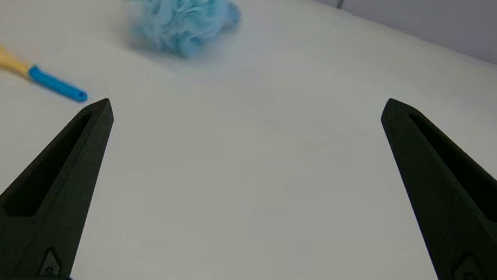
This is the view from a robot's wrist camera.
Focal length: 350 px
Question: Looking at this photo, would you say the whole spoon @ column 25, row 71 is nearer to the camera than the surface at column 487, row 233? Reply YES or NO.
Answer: NO

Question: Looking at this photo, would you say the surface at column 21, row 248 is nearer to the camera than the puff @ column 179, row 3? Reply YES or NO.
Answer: YES

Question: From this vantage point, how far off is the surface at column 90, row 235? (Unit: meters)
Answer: The surface at column 90, row 235 sits about 0.290 meters away.

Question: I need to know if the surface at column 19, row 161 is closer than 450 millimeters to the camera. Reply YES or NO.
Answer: YES

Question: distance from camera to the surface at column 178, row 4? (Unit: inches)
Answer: That's 17.1 inches.

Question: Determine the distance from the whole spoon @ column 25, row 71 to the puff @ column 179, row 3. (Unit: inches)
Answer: Roughly 8.4 inches in a straight line.

